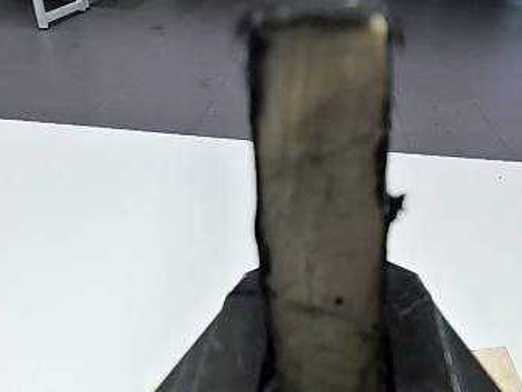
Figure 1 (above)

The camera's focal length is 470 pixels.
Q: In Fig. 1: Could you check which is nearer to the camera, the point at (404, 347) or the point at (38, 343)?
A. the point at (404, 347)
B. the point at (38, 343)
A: A
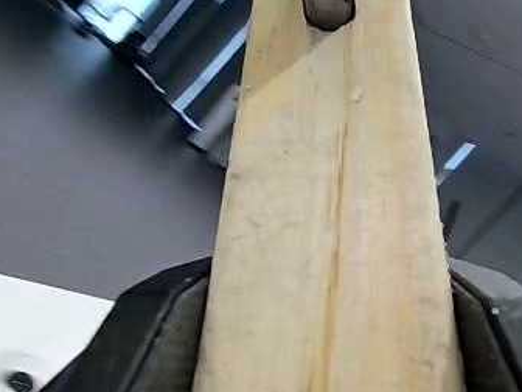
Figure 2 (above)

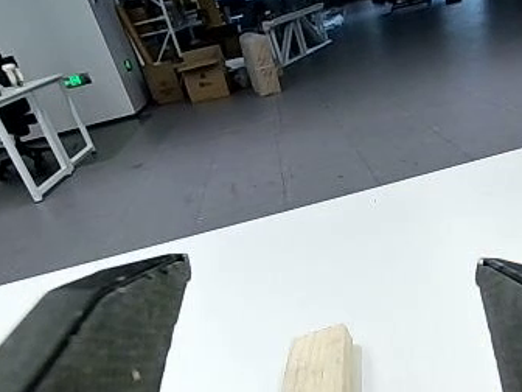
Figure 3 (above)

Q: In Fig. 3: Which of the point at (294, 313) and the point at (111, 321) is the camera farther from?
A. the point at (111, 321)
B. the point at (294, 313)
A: B
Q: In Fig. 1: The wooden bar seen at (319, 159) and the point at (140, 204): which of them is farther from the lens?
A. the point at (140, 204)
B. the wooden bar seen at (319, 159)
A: A
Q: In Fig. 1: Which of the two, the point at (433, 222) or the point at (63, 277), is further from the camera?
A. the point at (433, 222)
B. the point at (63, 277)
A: A
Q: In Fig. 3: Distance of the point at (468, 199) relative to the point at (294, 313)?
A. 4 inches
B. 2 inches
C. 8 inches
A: C
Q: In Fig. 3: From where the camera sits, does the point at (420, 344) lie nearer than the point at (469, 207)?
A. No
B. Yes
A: B
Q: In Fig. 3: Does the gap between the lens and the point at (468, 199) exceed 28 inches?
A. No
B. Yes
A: A
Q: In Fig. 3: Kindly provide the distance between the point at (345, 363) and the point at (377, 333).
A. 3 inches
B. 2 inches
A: B
